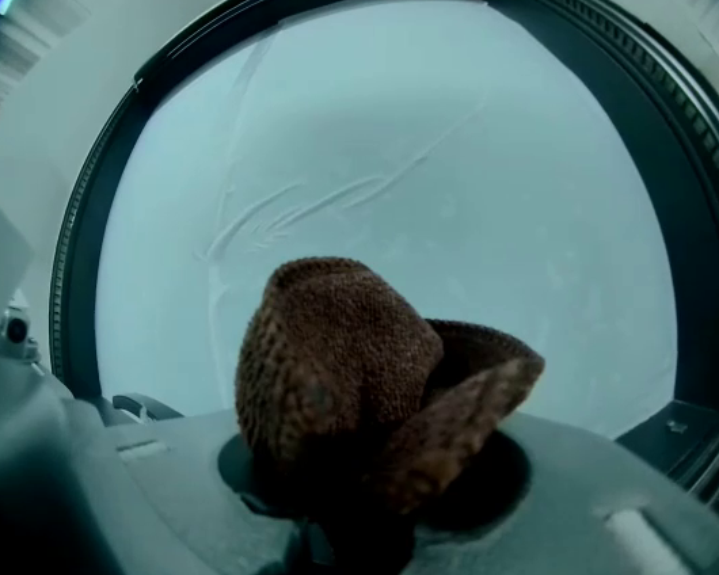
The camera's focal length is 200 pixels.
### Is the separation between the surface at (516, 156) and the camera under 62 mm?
Nope.

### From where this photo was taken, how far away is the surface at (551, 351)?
90 mm.

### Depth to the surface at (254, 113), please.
169 mm.

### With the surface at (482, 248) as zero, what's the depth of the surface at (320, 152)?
32 mm.

